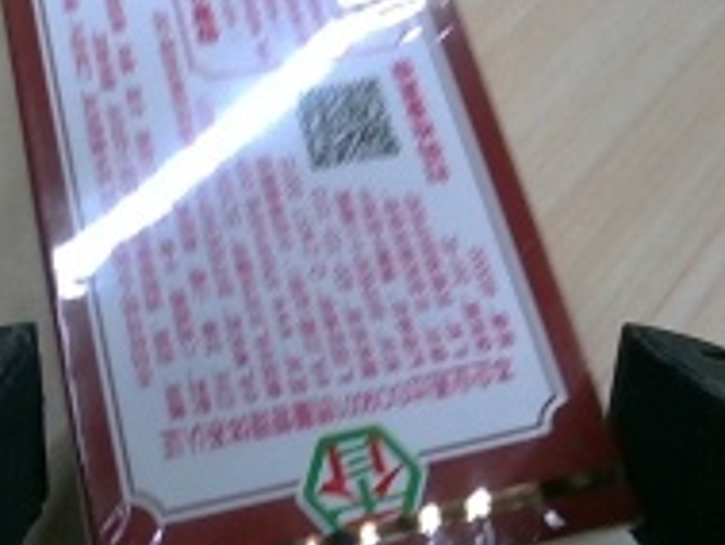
What is the direct line distance between the flat red-bordered box near <285, 228> and point <477, 101>? Report lengths in mm. Leave out the unit.
Answer:
31
What is the direct line distance between point <201, 289> and point <650, 74>? Report lengths in mm. Leave out the unit.
Answer:
92
What is the direct line distance between point <577, 82> and point <554, 378>? Report lengths in mm. Leave out the unit.
Answer:
67
What is the direct line distance between point <535, 132> and point <55, 140>? Report lengths in mm. Leave out the unit.
Answer:
77
distance from camera to point <554, 378>? Report lengths in mm. Leave out the unit.
Answer:
97
